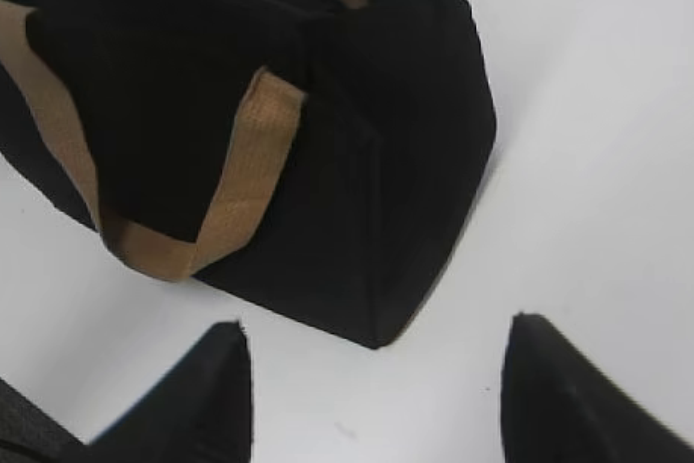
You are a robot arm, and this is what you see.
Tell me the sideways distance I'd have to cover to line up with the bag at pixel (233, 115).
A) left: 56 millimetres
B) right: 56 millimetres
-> A
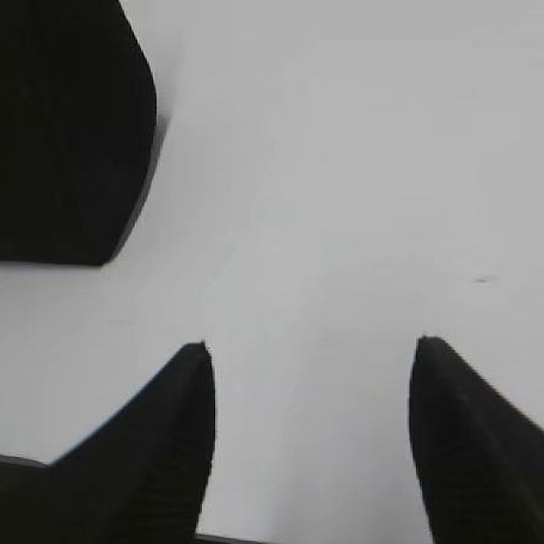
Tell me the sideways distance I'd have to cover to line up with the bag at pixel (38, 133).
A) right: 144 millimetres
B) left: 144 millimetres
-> B
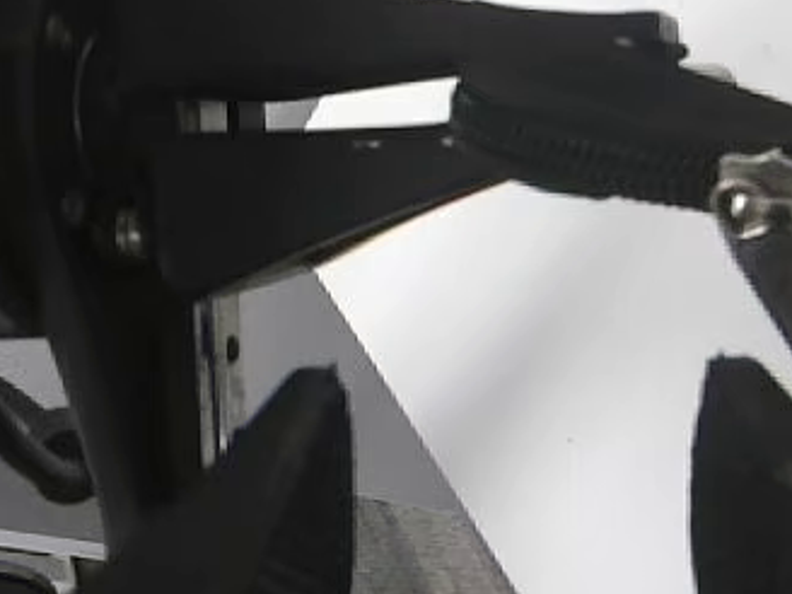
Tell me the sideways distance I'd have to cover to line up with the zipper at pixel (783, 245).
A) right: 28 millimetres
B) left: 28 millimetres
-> A
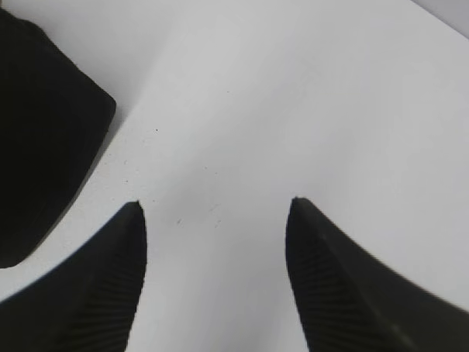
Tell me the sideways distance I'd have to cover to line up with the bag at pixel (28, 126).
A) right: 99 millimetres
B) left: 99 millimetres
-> B
